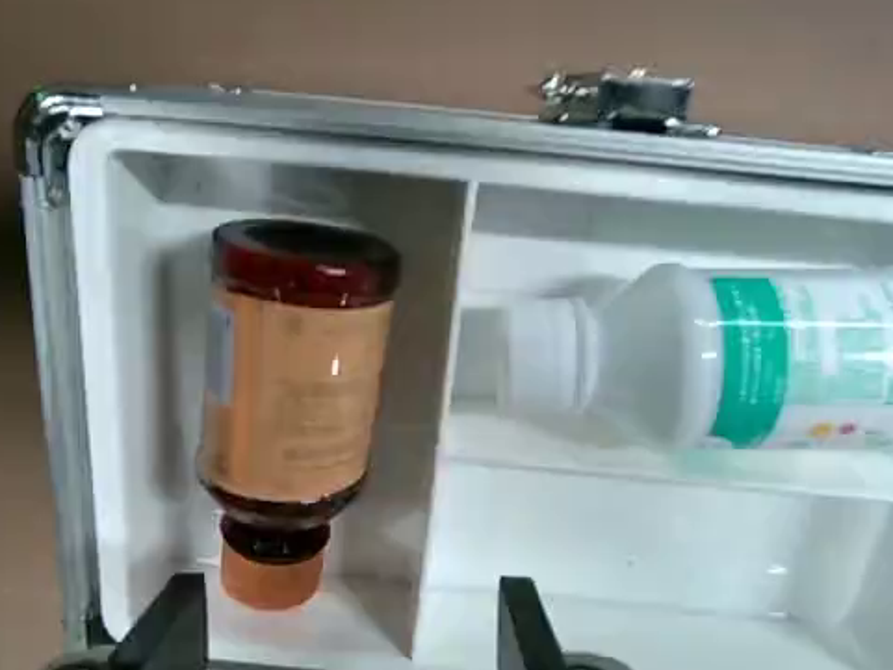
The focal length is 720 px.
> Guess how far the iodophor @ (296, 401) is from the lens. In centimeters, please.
approx. 16.1 centimeters
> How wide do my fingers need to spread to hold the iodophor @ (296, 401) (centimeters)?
approx. 4.1 centimeters
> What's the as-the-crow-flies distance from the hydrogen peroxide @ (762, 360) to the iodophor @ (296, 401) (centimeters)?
approx. 10.1 centimeters
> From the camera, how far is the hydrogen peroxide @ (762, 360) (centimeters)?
approx. 15.3 centimeters
